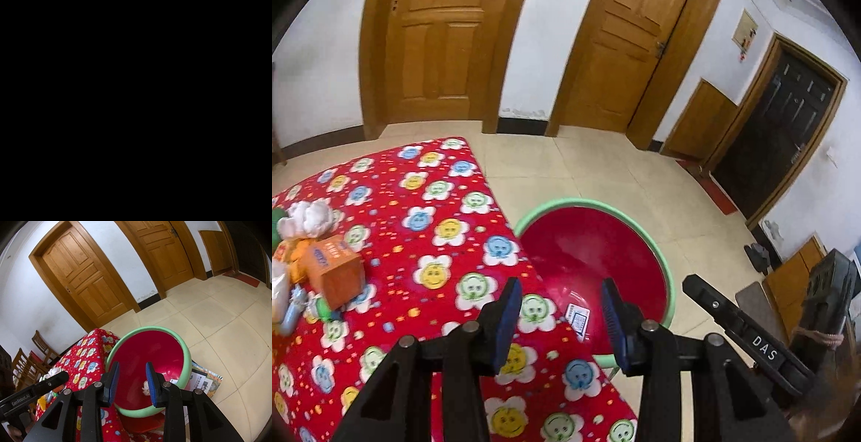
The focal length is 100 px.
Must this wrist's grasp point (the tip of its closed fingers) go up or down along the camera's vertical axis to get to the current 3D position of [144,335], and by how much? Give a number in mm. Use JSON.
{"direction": "up", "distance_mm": 43}

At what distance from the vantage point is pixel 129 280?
1273 mm

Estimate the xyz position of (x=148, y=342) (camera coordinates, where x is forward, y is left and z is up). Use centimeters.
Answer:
(34.1, -4.8, -1.8)

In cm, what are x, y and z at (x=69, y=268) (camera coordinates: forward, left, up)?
(115.9, 101.8, 108.4)

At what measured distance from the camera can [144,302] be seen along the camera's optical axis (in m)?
1.499

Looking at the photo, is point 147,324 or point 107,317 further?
point 107,317

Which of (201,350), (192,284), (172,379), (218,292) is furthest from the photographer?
(192,284)

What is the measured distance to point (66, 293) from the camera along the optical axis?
4.515 ft

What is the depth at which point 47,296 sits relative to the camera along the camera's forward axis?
117.5cm

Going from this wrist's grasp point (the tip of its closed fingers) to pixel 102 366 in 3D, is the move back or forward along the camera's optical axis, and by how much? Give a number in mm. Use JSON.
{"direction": "forward", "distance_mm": 142}

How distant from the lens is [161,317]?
1.205m

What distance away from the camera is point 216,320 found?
75.4cm

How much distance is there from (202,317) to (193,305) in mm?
255

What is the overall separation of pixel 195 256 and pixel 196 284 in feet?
1.693

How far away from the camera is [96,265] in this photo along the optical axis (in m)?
1.224

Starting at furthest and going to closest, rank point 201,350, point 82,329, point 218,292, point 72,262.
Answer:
point 82,329 → point 72,262 → point 218,292 → point 201,350

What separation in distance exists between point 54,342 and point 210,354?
2.487 m

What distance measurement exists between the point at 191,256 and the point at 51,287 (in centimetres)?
229.9

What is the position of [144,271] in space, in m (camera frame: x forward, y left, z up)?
(1.212, -0.147, 0.881)

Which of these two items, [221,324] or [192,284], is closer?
[221,324]

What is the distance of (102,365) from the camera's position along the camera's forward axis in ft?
0.912

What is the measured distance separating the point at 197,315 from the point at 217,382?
842mm

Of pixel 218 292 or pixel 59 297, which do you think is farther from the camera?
pixel 59 297

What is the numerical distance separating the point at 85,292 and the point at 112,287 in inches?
17.89

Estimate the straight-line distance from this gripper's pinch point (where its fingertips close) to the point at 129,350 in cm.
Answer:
22.5

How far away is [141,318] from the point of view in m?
1.417

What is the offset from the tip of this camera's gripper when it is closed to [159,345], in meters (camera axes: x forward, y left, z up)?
(0.207, -0.081, 0.010)
